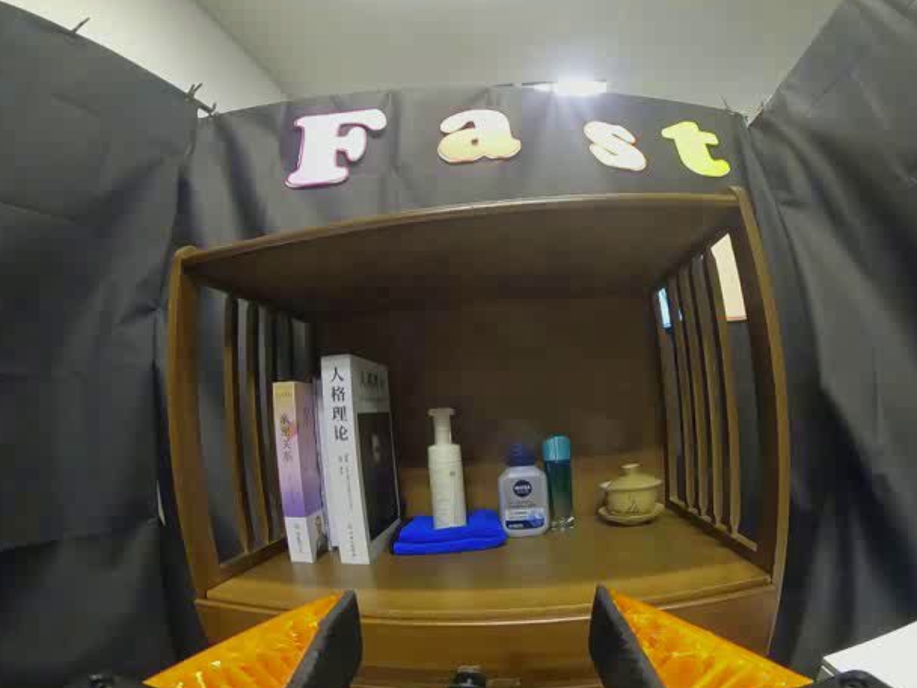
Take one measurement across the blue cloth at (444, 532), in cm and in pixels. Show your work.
Actual size ≈ 12.5 cm
Endpoints: (396, 538), (501, 527)
Size in pixels = √((501 - 396)² + (538 - 527)²) = 106 px
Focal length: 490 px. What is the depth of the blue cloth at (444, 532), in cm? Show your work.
Depth = focal length × actual size / size in pixels = 490 × 12.5 / 106 = 57.8 cm
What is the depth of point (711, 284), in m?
0.491
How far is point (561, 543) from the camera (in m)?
0.552
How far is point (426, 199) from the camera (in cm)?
135.0
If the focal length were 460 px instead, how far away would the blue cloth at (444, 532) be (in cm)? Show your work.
Depth = focal length × actual size / size in pixels = 460 × 12.5 / 106 = 54.2 cm
